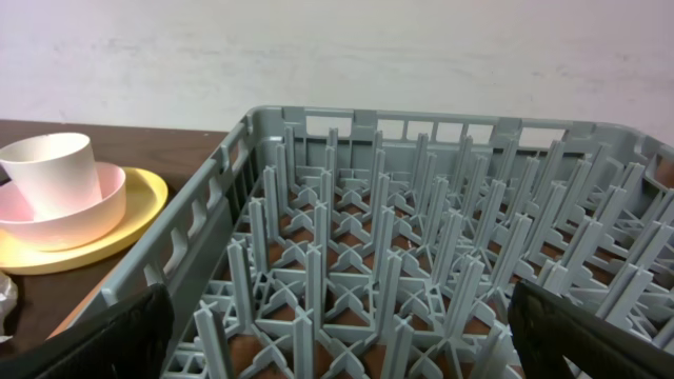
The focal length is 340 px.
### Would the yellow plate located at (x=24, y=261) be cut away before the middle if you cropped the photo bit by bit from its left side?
Yes

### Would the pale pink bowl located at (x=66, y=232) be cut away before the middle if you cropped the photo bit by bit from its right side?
No

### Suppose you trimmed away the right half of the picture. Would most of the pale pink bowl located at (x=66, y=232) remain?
Yes

